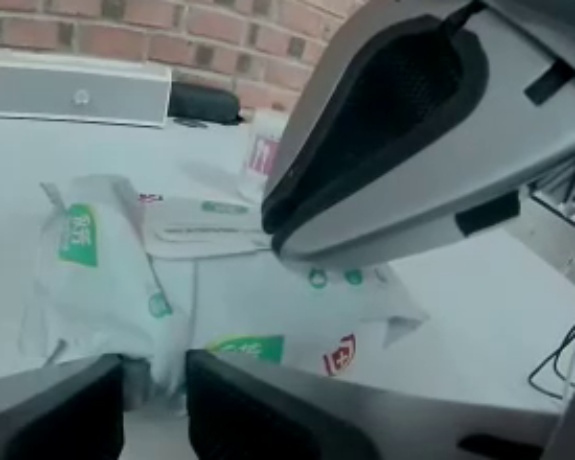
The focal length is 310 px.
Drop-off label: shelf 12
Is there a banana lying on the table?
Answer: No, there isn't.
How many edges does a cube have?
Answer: A cube has twelve edges.
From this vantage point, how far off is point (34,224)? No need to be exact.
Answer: 148 mm
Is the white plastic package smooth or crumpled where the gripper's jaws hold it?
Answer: Crumpled
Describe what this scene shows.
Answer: A gripper at the bottom of the view is pinching a crumpled white plastic package with green and red printing on a white table. A grey and black robot part reaches in from the upper right. A brick wall runs along the back.
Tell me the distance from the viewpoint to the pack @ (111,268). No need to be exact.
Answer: 102 mm
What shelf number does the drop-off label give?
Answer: The label gives shelf 12.
